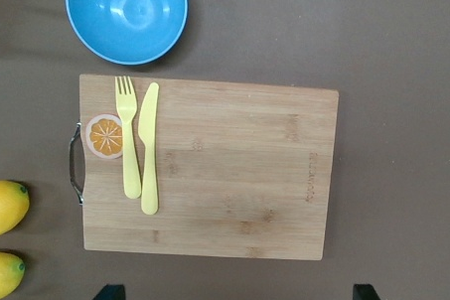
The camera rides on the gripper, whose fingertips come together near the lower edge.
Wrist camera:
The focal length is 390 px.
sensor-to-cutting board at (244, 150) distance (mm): 505
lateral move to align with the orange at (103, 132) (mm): left 195
